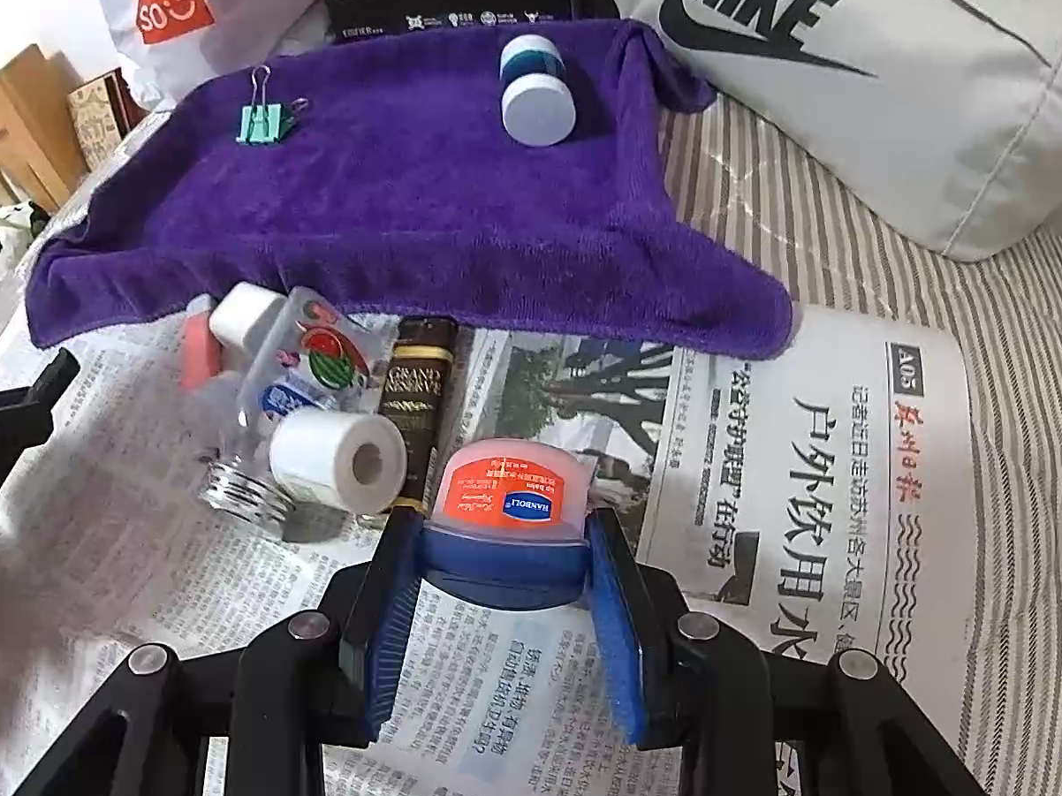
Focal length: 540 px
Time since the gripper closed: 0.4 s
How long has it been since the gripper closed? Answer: It has been 0.4 s since the gripper closed.
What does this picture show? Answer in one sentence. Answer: A black gripper with blue pads holds a small lip balm container above newspaper, with a purple towel and several small items nearby.
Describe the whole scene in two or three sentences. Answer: A gripper holds a small container with a red label and a dark blue base over sheets of Chinese newspaper on a striped fabric surface. To the left of it are a white roll, a dark brown and gold item, and a clear container with a watermelon picture. Behind them, a purple towel holds a green binder clip and a small white-capped bottle, with a pale Nike bag at the upper right.
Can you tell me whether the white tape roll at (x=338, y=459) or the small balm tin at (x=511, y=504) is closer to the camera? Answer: the small balm tin
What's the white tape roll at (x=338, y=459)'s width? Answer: around 27 mm
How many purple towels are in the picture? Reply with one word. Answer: One
